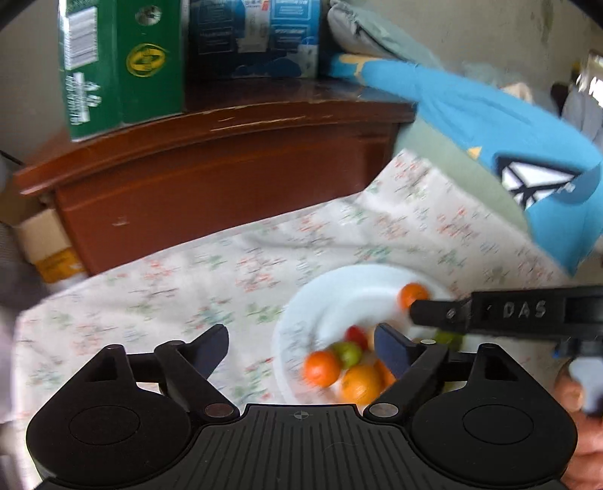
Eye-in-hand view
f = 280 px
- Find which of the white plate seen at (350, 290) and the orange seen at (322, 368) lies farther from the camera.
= white plate
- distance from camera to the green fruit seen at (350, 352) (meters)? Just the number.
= 0.216
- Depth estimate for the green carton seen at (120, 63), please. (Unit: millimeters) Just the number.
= 152
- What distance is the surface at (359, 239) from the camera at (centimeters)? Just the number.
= 36.1
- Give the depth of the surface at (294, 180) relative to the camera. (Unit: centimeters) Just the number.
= 34.2
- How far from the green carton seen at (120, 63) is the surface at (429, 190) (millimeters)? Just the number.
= 392
